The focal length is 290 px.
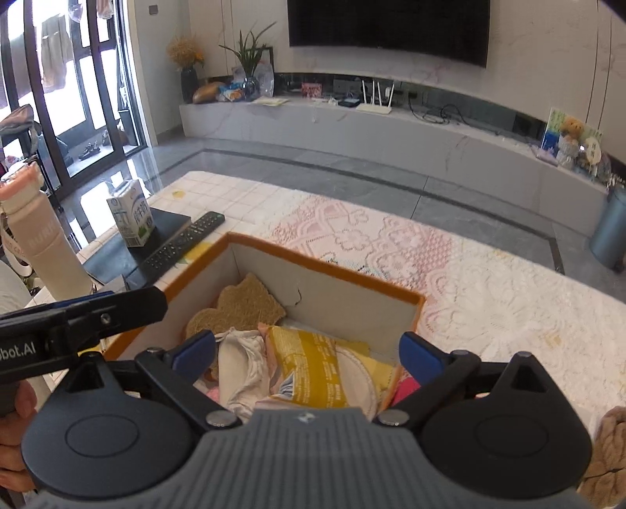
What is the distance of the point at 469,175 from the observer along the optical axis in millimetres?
1375

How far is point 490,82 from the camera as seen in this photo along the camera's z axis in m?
1.16

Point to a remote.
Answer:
(184,243)

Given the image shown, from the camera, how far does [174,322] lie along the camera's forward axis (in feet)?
0.86

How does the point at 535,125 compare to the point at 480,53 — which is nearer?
the point at 480,53

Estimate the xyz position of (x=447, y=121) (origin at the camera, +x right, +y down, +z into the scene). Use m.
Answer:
(0.777, -0.802, 1.389)

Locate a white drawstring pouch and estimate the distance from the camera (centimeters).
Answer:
(241, 362), 25.1 centimeters

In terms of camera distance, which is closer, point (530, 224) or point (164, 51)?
point (530, 224)

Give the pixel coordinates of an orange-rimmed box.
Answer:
(323, 266)

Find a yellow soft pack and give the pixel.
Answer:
(309,364)

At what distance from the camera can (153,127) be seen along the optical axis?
6.905 feet

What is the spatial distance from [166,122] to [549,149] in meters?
2.90

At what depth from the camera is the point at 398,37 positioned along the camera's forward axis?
118.5 cm

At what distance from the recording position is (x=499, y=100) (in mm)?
1203

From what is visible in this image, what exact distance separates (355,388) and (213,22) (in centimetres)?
259.0

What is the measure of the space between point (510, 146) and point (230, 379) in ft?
5.42

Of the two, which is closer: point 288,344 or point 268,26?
point 288,344

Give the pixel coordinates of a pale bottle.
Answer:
(39, 235)

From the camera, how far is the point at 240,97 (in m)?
1.84

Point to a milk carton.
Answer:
(131, 217)

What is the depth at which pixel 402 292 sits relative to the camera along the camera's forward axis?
0.24 meters

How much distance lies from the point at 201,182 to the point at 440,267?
54.9cm

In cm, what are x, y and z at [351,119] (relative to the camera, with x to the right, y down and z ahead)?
(23.9, -82.8, 152.8)
